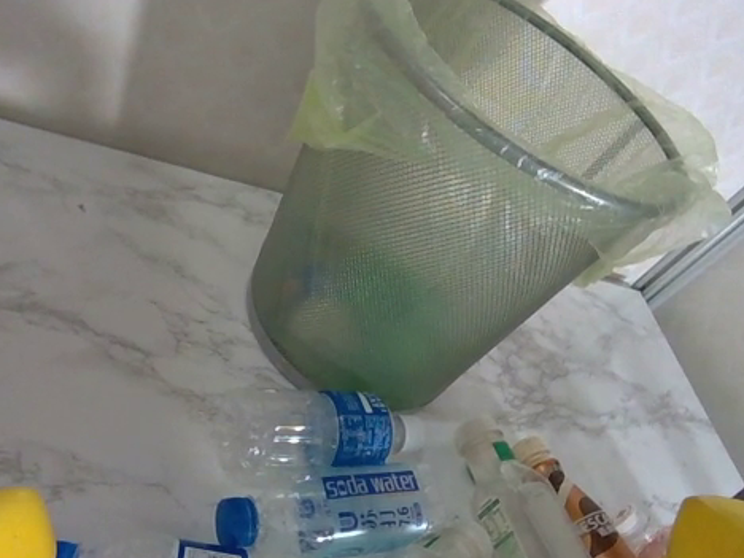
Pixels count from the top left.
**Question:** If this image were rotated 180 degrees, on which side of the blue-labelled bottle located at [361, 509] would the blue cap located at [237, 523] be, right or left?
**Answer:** right

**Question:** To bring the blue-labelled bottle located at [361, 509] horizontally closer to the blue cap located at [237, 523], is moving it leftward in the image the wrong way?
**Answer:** no

